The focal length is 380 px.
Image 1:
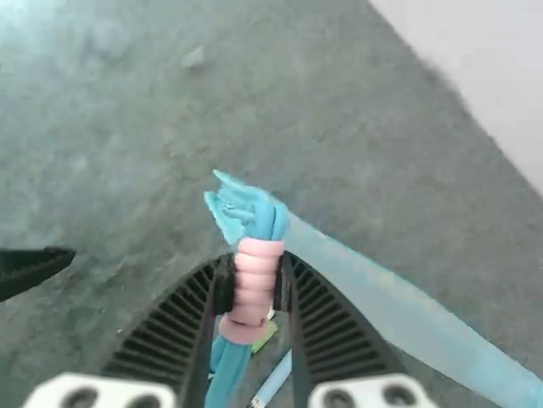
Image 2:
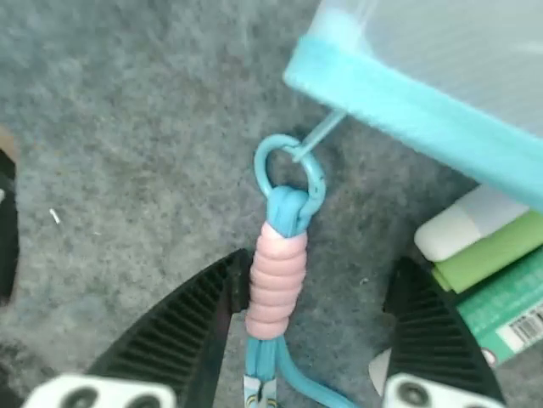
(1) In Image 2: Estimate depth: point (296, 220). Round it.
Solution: 10 centimetres
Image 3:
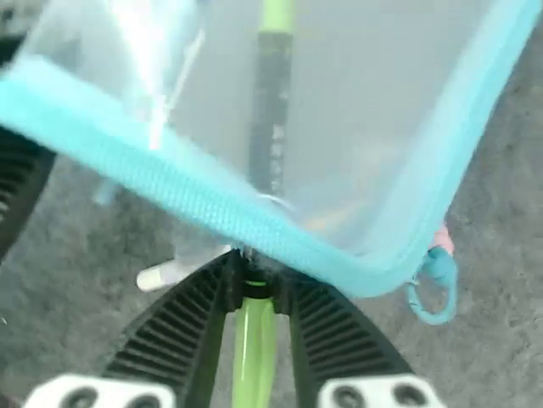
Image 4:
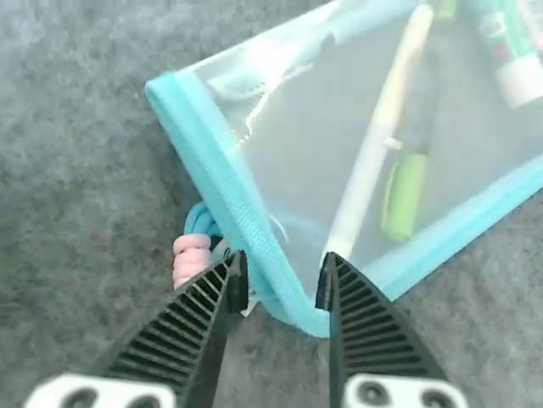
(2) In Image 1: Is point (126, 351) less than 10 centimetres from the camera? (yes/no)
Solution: Yes
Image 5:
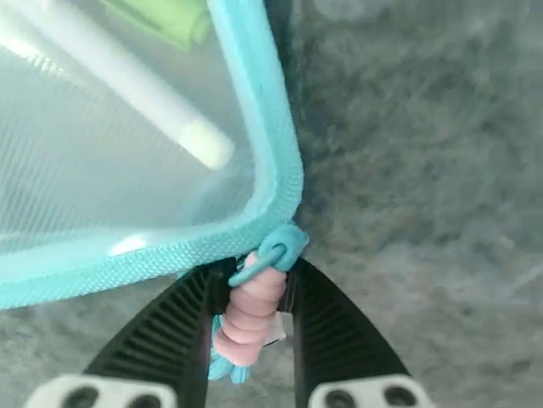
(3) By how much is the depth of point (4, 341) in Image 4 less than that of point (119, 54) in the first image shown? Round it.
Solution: 17 centimetres
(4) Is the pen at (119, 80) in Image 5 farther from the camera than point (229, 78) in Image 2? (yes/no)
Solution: Yes
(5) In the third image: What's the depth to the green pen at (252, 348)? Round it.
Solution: 13 centimetres
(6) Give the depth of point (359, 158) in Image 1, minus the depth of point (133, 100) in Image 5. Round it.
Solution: 22 centimetres
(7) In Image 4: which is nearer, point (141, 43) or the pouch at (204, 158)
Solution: The pouch at (204, 158)
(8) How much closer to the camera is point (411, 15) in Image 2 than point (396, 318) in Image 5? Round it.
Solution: 5 centimetres
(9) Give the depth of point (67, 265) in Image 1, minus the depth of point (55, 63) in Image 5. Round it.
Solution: 7 centimetres
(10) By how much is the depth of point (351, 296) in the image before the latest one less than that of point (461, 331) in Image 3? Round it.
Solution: 13 centimetres
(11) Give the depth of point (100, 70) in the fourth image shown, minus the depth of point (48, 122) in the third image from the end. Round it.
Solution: 8 centimetres
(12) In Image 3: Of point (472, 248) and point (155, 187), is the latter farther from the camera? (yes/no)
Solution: No
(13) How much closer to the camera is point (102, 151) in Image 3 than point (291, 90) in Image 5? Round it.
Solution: 3 centimetres
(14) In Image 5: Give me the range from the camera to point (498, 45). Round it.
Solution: 11 centimetres
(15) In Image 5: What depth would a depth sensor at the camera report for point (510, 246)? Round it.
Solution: 13 centimetres
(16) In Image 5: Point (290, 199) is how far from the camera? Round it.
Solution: 12 centimetres
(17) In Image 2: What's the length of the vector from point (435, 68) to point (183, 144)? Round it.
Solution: 7 centimetres
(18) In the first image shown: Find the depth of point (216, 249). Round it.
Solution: 30 centimetres
